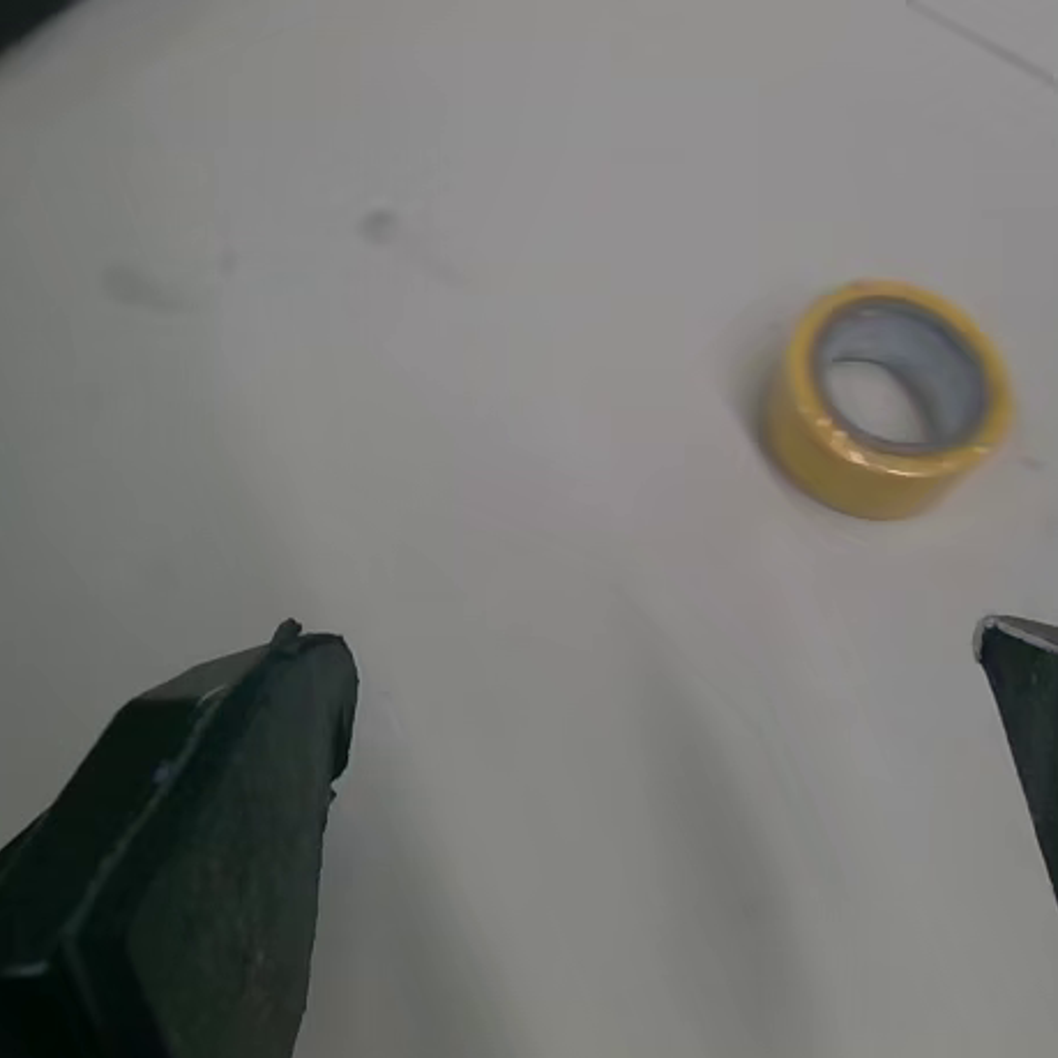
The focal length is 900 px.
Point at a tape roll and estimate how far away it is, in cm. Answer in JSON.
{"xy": [890, 323], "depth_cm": 18.7}
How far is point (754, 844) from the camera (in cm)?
15.2
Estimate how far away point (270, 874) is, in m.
0.07
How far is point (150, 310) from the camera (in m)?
0.18
